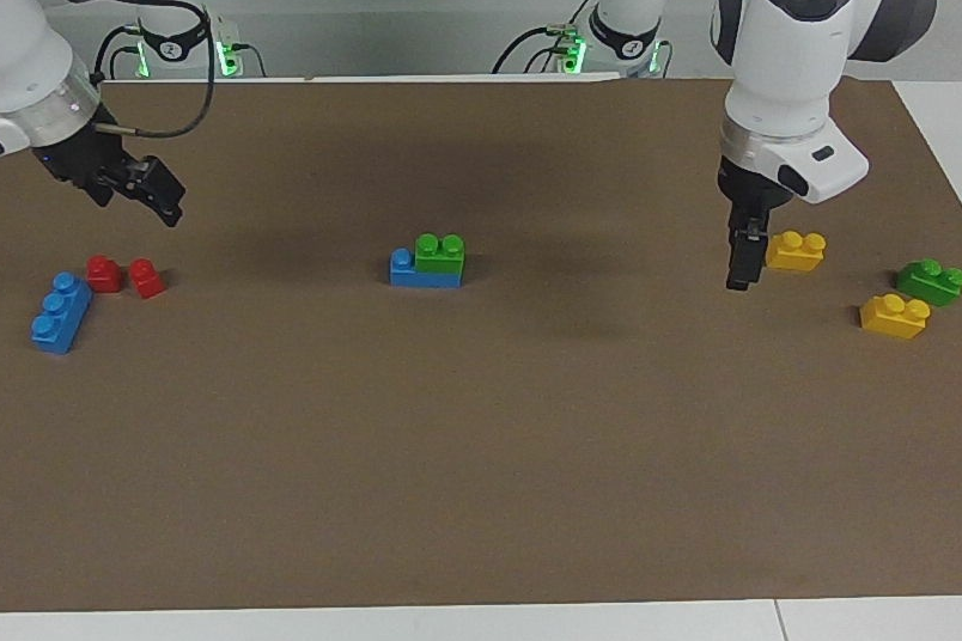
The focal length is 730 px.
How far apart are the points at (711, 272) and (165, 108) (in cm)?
87.5
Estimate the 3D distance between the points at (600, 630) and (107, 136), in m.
0.70
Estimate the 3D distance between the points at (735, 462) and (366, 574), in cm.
45.2
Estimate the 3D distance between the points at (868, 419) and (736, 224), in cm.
36.4
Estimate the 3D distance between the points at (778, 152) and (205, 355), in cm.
70.0
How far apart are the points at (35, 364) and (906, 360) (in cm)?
112.6
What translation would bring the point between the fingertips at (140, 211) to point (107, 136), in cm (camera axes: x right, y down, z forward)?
1.5, -6.6, -12.4
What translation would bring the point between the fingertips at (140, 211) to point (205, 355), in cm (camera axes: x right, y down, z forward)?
2.7, 18.4, 15.4
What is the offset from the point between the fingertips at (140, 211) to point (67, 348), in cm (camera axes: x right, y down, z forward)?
-14.8, 17.4, 15.0
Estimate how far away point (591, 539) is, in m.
0.82
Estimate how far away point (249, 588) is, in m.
0.79
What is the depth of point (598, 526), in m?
0.83
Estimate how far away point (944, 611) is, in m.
0.79
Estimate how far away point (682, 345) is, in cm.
96.3
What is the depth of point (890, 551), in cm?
82.2
